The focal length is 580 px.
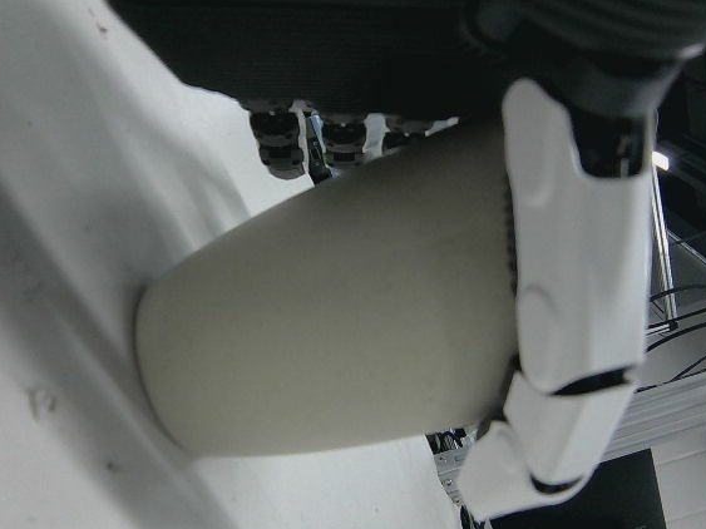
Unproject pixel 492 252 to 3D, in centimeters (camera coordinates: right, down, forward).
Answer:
(2.5, -0.2, 10.4)

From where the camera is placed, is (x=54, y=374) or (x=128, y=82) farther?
(x=128, y=82)

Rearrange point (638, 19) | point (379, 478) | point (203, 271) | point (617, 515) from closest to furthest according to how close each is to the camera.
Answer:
point (638, 19) → point (203, 271) → point (379, 478) → point (617, 515)

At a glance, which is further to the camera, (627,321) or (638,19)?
(627,321)

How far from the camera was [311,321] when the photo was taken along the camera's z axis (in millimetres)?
115

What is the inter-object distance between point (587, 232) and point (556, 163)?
1.0 cm

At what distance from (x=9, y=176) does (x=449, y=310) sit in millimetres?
97

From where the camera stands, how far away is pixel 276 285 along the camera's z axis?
4.70 inches

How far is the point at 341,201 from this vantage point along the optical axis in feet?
0.390

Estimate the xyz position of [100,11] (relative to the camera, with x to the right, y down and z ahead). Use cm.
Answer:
(-8.8, -8.8, 20.0)

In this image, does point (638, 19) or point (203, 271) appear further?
point (203, 271)

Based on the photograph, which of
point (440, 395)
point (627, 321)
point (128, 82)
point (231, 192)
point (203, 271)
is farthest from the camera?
point (231, 192)

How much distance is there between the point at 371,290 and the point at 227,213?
0.165m

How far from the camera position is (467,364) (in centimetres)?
10.9

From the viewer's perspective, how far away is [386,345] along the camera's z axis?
11.1 cm

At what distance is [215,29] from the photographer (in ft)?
0.261

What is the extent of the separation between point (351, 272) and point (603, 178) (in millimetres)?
51

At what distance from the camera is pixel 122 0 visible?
0.075 meters

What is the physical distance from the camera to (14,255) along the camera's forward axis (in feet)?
0.382

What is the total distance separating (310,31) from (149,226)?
0.386 feet

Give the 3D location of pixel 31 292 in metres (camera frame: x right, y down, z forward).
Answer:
(-0.066, 0.006, 0.118)

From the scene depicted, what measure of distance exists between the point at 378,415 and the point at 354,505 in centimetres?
20.4

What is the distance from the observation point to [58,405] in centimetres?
11.5
